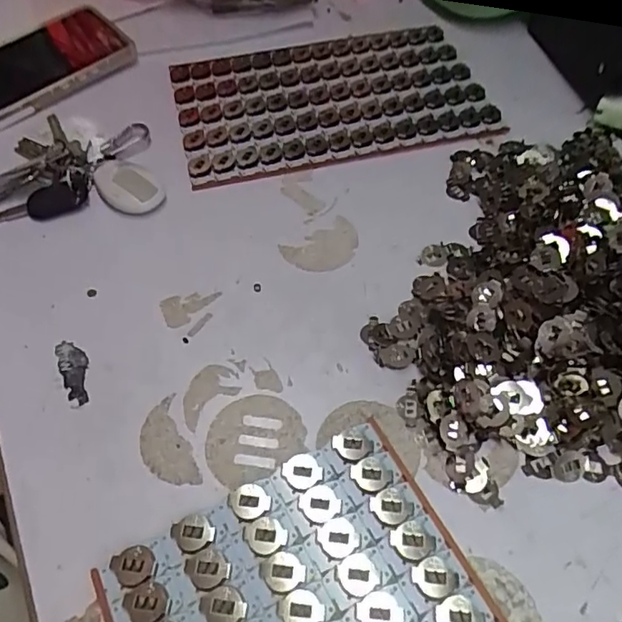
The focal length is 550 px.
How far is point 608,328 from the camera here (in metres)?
0.29

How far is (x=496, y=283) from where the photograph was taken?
32.1 centimetres

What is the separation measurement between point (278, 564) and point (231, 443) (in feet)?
0.22

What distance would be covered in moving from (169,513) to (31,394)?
0.366 ft

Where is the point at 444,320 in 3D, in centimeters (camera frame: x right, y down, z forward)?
(7.9, 0.6, 32.2)

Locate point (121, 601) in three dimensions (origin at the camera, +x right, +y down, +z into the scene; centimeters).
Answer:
(-8.7, 13.3, 25.0)

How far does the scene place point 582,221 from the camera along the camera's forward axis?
338 mm

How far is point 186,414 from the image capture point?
1.002ft

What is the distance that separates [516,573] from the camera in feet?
0.84

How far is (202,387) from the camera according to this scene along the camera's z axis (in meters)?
0.32

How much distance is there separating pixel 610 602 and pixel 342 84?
0.39 m

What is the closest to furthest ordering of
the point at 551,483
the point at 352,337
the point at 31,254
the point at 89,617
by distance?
the point at 89,617 < the point at 551,483 < the point at 352,337 < the point at 31,254

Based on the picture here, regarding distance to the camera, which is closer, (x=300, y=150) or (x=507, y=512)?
(x=507, y=512)

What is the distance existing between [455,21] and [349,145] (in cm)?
18.0

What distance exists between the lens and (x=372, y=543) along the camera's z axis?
262 millimetres

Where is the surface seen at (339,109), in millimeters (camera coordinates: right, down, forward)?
(23, -159, 433)

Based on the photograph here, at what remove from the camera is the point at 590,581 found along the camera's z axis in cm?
25.5

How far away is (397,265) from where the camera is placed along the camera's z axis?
1.148 feet

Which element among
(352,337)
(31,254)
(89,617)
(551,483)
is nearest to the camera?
(89,617)

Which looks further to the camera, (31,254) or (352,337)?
(31,254)

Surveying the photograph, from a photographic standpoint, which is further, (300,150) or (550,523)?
(300,150)

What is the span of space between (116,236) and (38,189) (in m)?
0.08

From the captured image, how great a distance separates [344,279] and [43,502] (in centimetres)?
21.0
